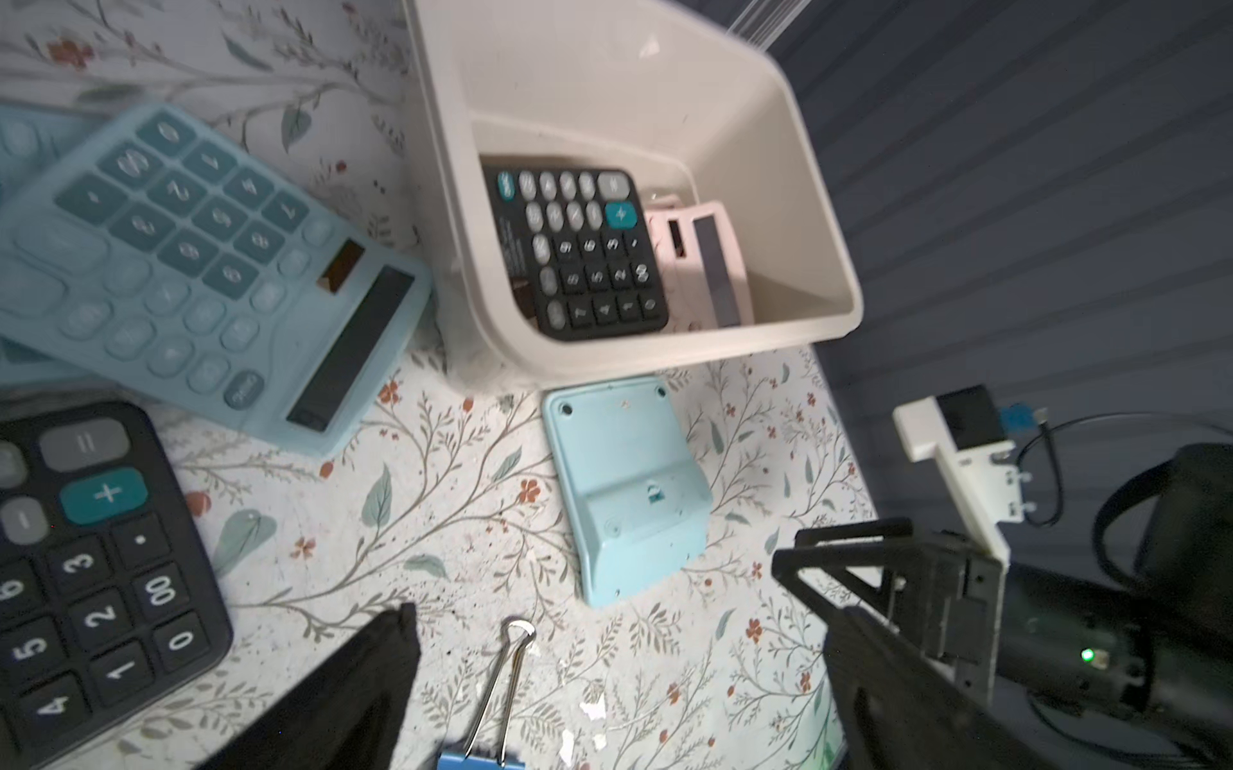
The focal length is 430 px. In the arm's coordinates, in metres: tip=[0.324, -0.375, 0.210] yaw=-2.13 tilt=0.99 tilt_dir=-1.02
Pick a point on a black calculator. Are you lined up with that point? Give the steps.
Black calculator: at (113, 613)
Where the gripper would land if lowered vertically: (426, 591)
Gap right in the image ≈ -0.119 m
Gap up in the image ≈ -0.004 m
Image right, in the arm's axes = (cos(yaw), sin(yaw)) = (cos(-2.13), sin(-2.13)) = (-0.531, -0.848)
Image up, in the arm's axes = (-sin(yaw), cos(yaw)) = (0.848, -0.531)
Move = gap right × image right + gap up × image up = -0.119 × (-0.531, -0.848) + (-0.004) × (0.848, -0.531) = (0.060, 0.103) m
Target = tip + move = (0.324, -0.375) + (0.060, 0.103) = (0.384, -0.272) m
Distance to move = √(0.060² + 0.103²) = 0.119 m
Lined up (within 0.02 m)? 0.119 ≥ 0.02, so no
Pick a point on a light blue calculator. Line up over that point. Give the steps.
Light blue calculator: at (186, 279)
Where the gripper would land if lowered vertically: (426, 591)
Gap right in the image ≈ -0.130 m
Gap up in the image ≈ 0.126 m
Image right, in the arm's axes = (cos(yaw), sin(yaw)) = (cos(-2.13), sin(-2.13)) = (-0.531, -0.848)
Image up, in the arm's axes = (-sin(yaw), cos(yaw)) = (0.848, -0.531)
Move = gap right × image right + gap up × image up = -0.130 × (-0.531, -0.848) + 0.126 × (0.848, -0.531) = (0.176, 0.043) m
Target = tip + move = (0.324, -0.375) + (0.176, 0.043) = (0.500, -0.332) m
Distance to move = √(0.176² + 0.043²) = 0.181 m
Lined up to begin with (within 0.02 m)? 0.181 ≥ 0.02, so no
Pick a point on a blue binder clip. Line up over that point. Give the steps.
Blue binder clip: at (520, 632)
Where the gripper would land if lowered vertically: (426, 591)
Gap right in the image ≈ 0.058 m
Gap up in the image ≈ -0.024 m
Image right, in the arm's axes = (cos(yaw), sin(yaw)) = (cos(-2.13), sin(-2.13)) = (-0.531, -0.848)
Image up, in the arm's axes = (-sin(yaw), cos(yaw)) = (0.848, -0.531)
Move = gap right × image right + gap up × image up = 0.058 × (-0.531, -0.848) + (-0.024) × (0.848, -0.531) = (-0.051, -0.036) m
Target = tip + move = (0.324, -0.375) + (-0.051, -0.036) = (0.273, -0.411) m
Distance to move = √((-0.051)² + (-0.036)²) = 0.062 m
Lined up to begin with (within 0.02 m)? 0.062 ≥ 0.02, so no
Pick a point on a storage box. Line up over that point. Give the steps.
Storage box: at (584, 81)
Where the gripper would land if lowered vertically: (426, 591)
Gap right in the image ≈ 0.037 m
Gap up in the image ≈ 0.303 m
Image right, in the arm's axes = (cos(yaw), sin(yaw)) = (cos(-2.13), sin(-2.13)) = (-0.531, -0.848)
Image up, in the arm's axes = (-sin(yaw), cos(yaw)) = (0.848, -0.531)
Move = gap right × image right + gap up × image up = 0.037 × (-0.531, -0.848) + 0.303 × (0.848, -0.531) = (0.237, -0.192) m
Target = tip + move = (0.324, -0.375) + (0.237, -0.192) = (0.561, -0.567) m
Distance to move = √(0.237² + (-0.192)²) = 0.305 m
Lined up to begin with (within 0.02 m)? 0.305 ≥ 0.02, so no
